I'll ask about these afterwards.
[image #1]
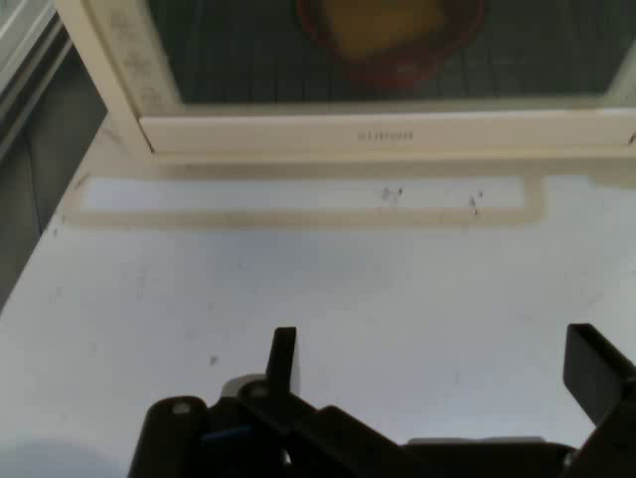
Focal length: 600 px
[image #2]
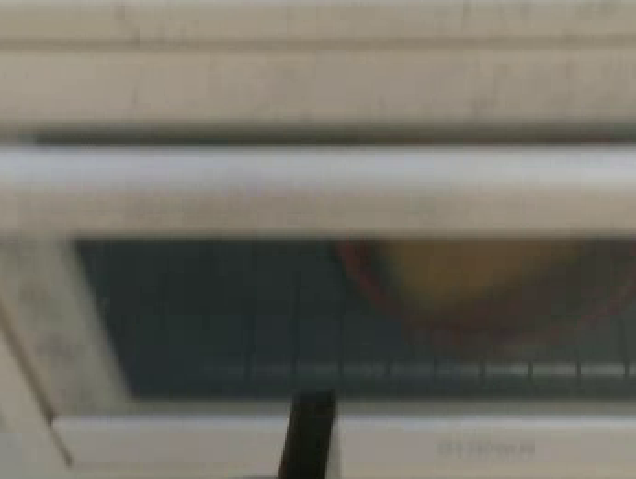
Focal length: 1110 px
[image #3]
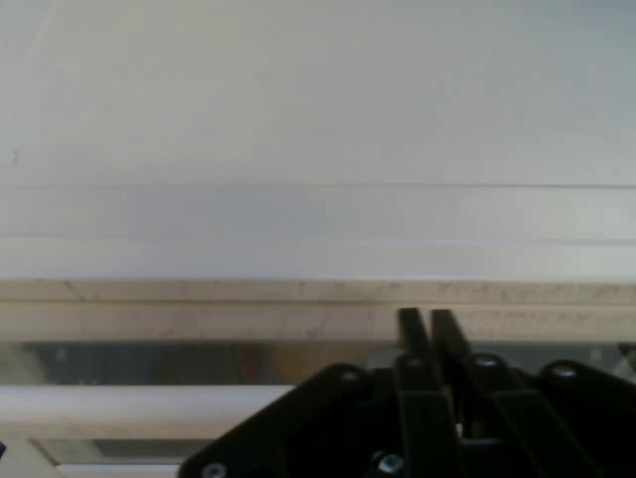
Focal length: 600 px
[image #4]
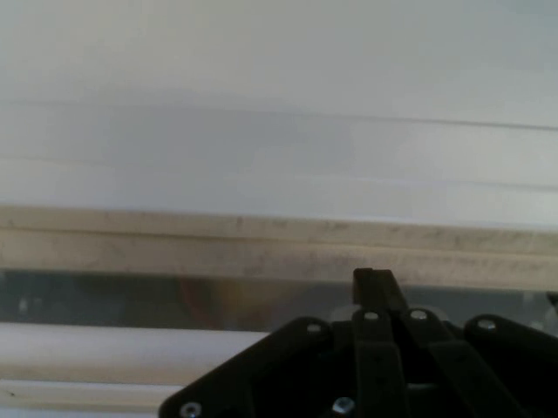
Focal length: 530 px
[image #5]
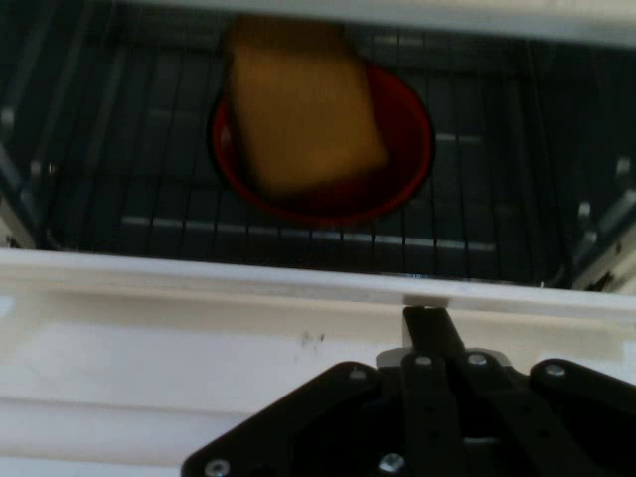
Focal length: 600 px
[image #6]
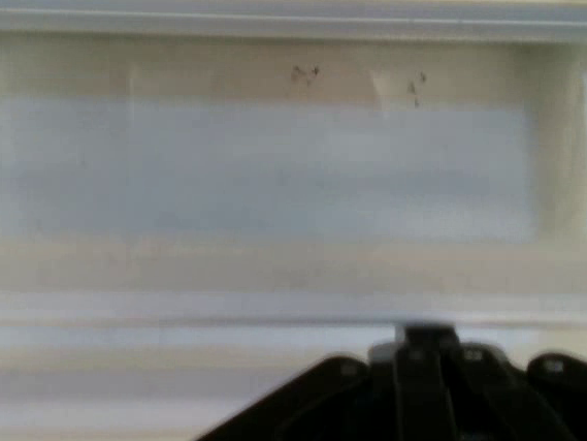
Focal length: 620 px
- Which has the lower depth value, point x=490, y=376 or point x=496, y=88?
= point x=490, y=376
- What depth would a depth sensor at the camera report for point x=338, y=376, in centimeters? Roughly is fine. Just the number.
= 13
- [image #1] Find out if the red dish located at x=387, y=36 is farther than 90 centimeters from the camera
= No
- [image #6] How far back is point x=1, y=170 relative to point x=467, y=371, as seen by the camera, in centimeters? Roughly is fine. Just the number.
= 25
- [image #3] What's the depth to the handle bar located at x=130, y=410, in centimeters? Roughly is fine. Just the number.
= 24
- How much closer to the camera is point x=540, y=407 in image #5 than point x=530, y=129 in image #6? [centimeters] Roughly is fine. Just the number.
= 28
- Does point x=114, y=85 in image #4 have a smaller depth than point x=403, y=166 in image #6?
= Yes
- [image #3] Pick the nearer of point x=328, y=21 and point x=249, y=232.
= point x=249, y=232
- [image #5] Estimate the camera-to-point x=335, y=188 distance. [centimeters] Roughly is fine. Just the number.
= 41
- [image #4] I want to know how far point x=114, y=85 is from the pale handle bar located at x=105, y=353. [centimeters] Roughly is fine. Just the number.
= 12
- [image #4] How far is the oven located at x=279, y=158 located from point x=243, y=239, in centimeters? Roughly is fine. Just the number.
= 4
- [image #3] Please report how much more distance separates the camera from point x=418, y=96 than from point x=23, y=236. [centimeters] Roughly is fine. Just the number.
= 6
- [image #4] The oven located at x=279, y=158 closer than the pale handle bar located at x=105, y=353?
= No
